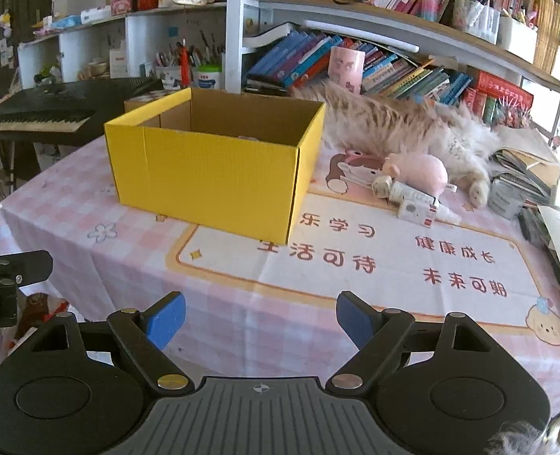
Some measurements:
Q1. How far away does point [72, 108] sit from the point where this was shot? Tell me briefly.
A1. In camera coordinates, point [72, 108] has a depth of 26.3 in.

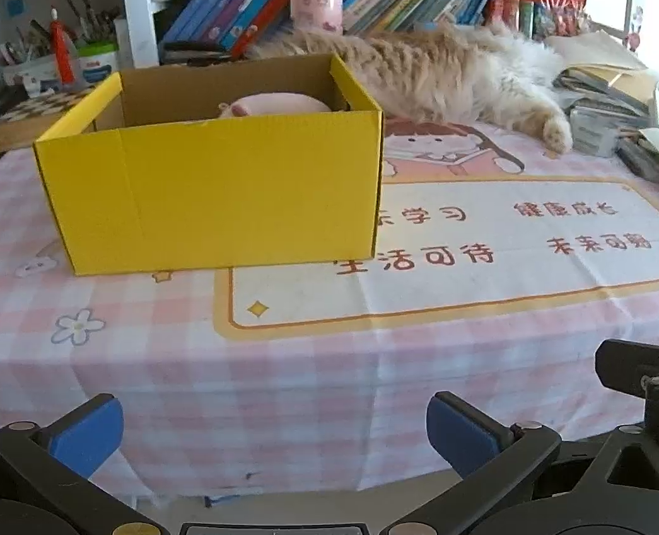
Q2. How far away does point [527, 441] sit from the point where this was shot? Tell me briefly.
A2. In camera coordinates, point [527, 441] has a depth of 3.4 in.

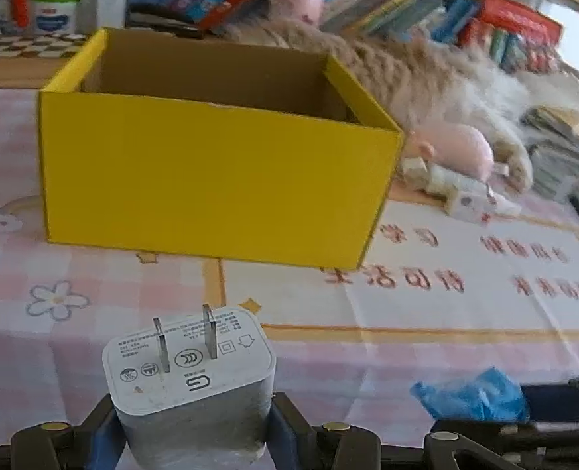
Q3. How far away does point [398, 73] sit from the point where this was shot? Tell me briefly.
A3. In camera coordinates, point [398, 73] has a depth of 25.1 in.

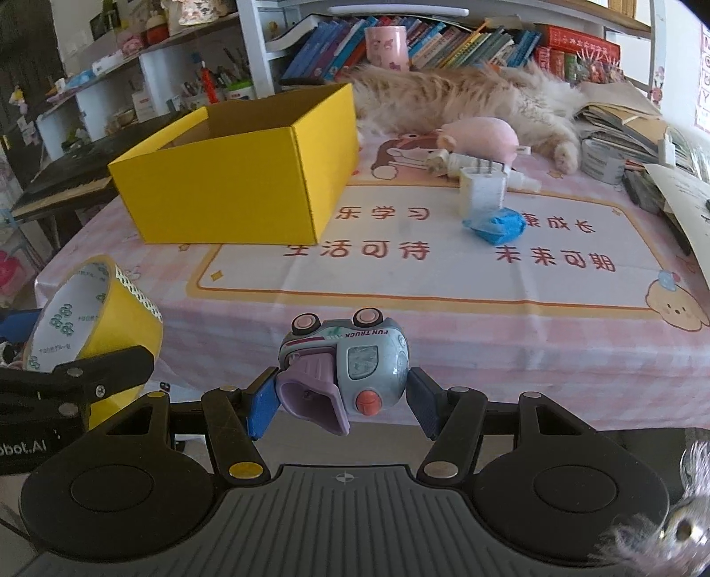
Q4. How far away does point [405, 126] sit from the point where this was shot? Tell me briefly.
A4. In camera coordinates, point [405, 126] has a depth of 19.8 in.

